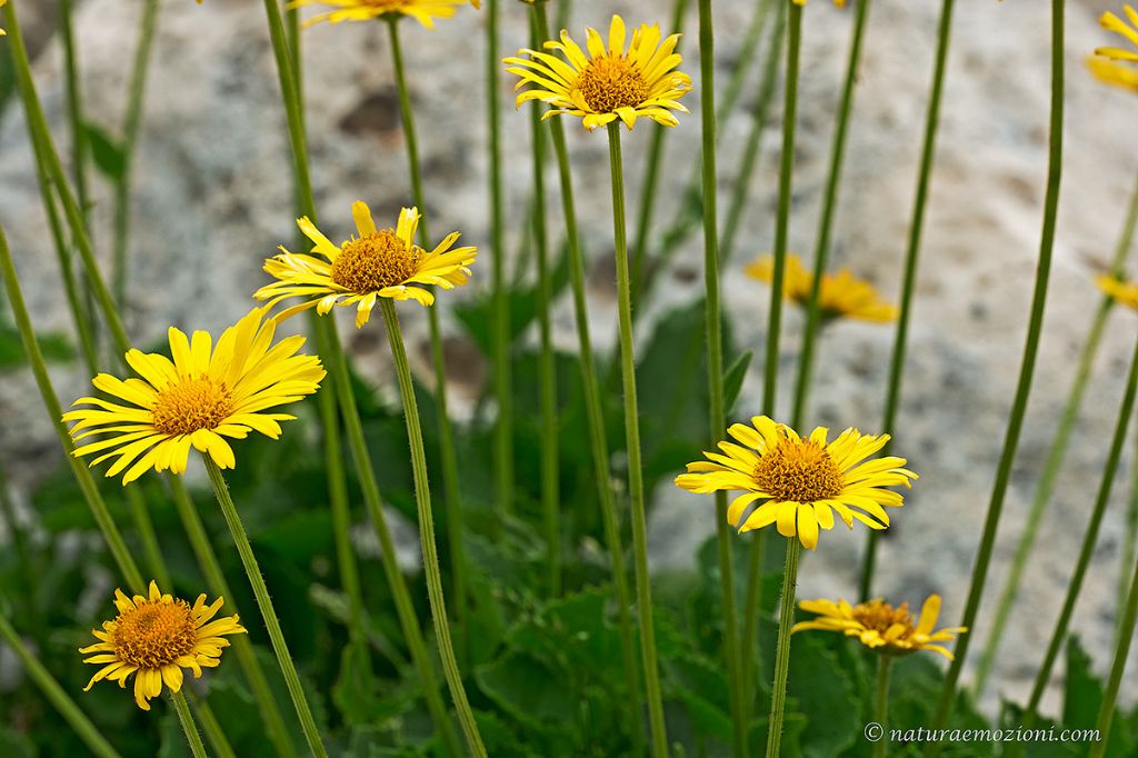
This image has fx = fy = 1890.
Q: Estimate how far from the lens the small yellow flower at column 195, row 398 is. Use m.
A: 0.343 m
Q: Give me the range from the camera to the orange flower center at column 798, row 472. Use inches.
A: 13.3 in
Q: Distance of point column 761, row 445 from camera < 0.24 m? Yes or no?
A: No
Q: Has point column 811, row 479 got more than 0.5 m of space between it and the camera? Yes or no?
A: No
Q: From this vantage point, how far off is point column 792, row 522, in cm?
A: 32.6 cm
